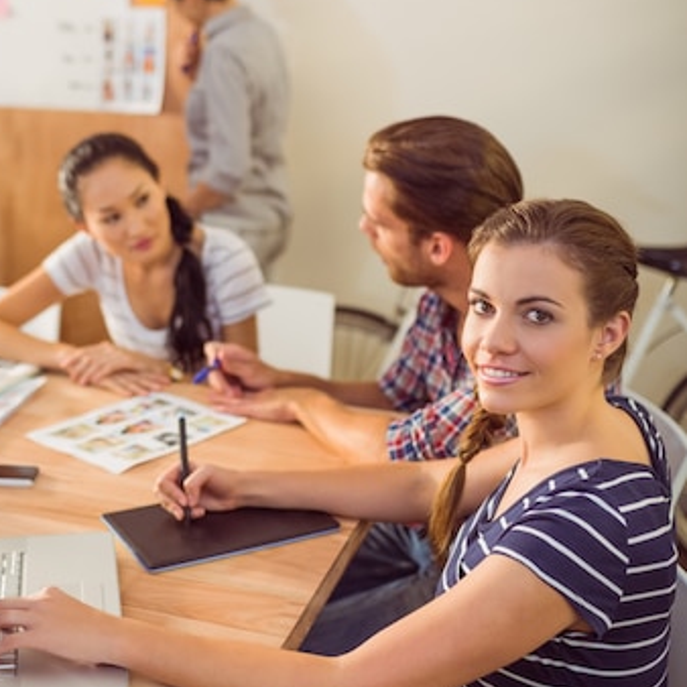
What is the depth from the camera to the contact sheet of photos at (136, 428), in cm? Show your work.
Edge pixels: (28, 437), (243, 419)
True size across the line of sight: about 35.1 cm
Size in pixels = sqrt((243 - 28)^2 + (437 - 419)^2) = 216 px
Focal length: about 1000 px
Distance = focal length * true size / size in pixels = 1000 * 35.1 / 216 = 162.5 cm
